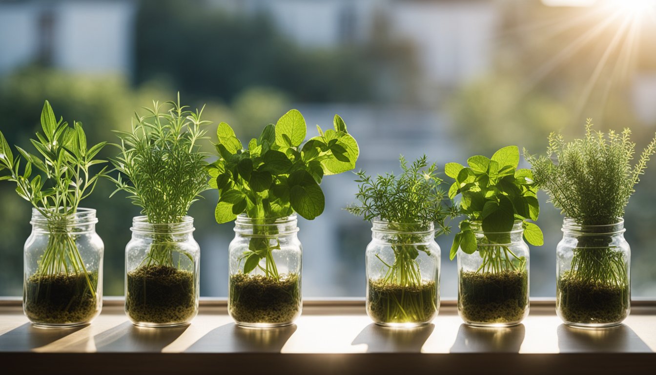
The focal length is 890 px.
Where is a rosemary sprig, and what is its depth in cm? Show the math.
Location: (163, 168)
Endpoints: (158, 264), (166, 102)
Apparent size = √((166 − 158)² + (264 − 102)²) = 162 px
Physical size ≈ 18.5 cm
Depth = focal length × physical size / apparent size = 890 × 18.5 / 162 = 101.6 cm
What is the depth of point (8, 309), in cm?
111.8
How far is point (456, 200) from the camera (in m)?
1.039
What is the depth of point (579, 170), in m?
1.002
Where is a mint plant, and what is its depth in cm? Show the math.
Location: (495, 236)
Endpoints: (493, 323), (497, 151)
Apparent size = √((497 − 493)² + (323 − 151)²) = 172 px
Physical size ≈ 19.5 cm
Depth = focal length × physical size / apparent size = 890 × 19.5 / 172 = 100.9 cm
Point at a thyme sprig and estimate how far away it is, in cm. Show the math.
Location: (405, 197)
Endpoints: (357, 193), (451, 201)
Apparent size = √((451 − 357)² + (201 − 193)²) = 94 px
Physical size ≈ 10.9 cm
Depth = focal length × physical size / apparent size = 890 × 10.9 / 94 = 103.2 cm
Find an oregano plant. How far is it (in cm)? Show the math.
Location: (277, 175)
Endpoints: (218, 222), (341, 119)
Apparent size = √((341 − 218)² + (222 − 119)²) = 160 px
Physical size ≈ 18.1 cm
Depth = focal length × physical size / apparent size = 890 × 18.1 / 160 = 100.7 cm
